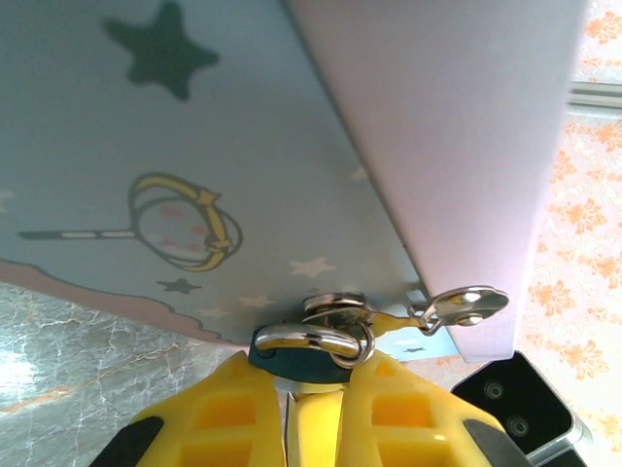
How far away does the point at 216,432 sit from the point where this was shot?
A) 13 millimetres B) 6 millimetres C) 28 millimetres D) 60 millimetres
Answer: D
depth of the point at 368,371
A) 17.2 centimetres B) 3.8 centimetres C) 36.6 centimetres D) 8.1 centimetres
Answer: D
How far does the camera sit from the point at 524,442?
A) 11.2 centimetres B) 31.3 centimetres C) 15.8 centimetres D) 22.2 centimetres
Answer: C
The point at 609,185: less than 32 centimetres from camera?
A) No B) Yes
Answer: A
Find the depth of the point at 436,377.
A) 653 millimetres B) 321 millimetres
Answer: A
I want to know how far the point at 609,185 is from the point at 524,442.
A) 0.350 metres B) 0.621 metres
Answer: B
